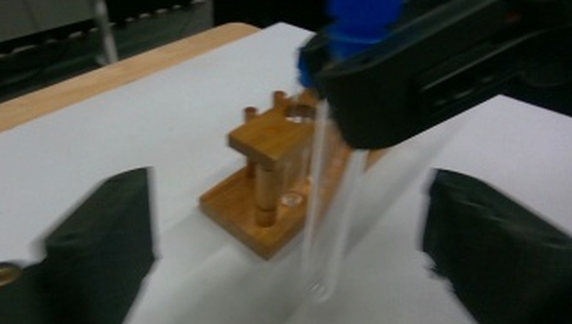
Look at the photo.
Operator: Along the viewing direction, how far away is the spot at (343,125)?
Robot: Around 9.6 cm.
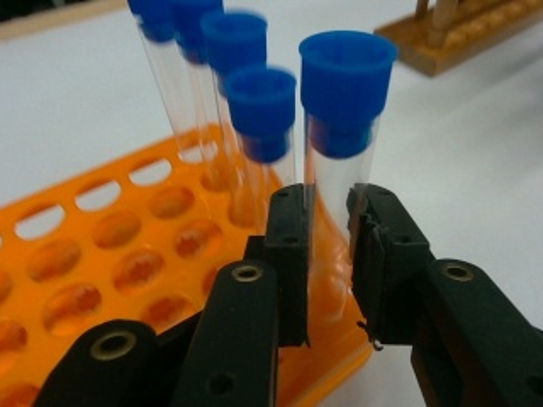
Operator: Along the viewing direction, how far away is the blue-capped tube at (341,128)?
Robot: Around 6.5 cm.
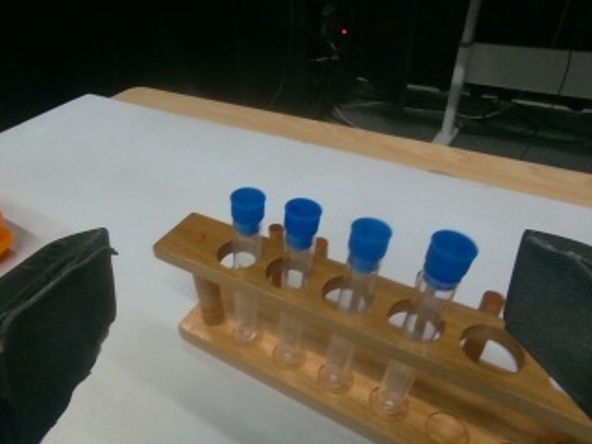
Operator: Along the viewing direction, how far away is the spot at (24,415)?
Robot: Around 5.8 cm.
